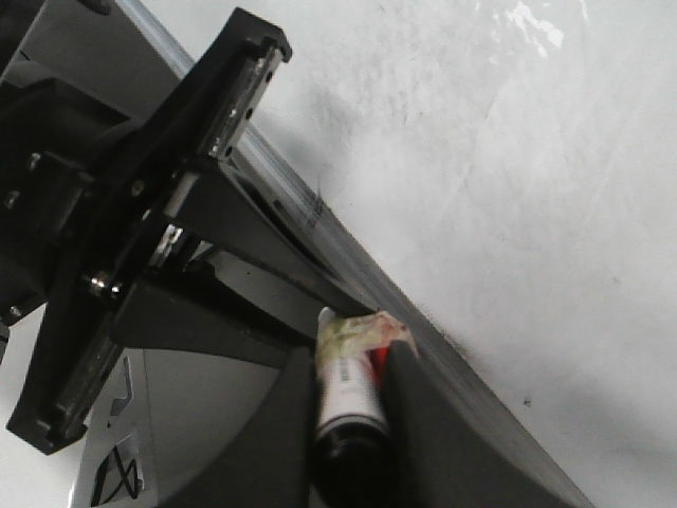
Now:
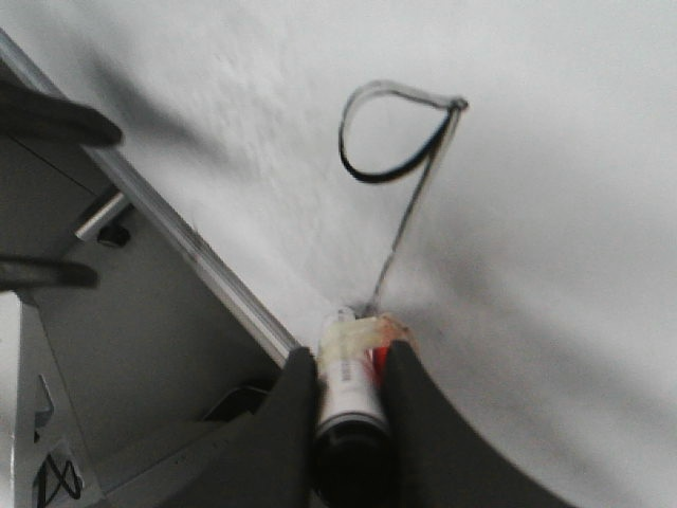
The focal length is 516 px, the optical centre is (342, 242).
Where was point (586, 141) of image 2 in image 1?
out of view
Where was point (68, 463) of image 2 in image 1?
[133, 461]
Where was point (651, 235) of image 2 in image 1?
out of view
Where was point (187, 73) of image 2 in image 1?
[342, 27]
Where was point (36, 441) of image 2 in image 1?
[108, 427]
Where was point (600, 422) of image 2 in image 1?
out of view
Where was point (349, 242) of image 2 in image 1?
[505, 185]
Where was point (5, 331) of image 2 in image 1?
hidden
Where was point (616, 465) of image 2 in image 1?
out of view
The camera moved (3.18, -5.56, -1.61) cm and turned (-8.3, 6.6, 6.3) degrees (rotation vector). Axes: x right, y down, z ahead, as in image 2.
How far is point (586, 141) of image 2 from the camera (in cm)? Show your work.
Match in image 1: out of view, so can't triangulate
Depth: about 14.3 cm
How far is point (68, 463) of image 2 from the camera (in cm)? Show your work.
Match in image 1: (133, 461)
Lens distortion: small
With the camera's turn undone = (133, 461) rotated by (8.3, -6.6, -6.3) degrees = (96, 410)
Parallax in y = 410 - 463 = -53 px
Pixels from centre = 410 - 242 = 168 px
Depth = (focal length * move down - pixels from centre * move ahead) / parallax = (516 * (-5.56) - 168 * (-1.61)) / (-53) = (-2868.96 - (-270.48)) / (-53) = -2598.48 / (-53) = 49.0 cm
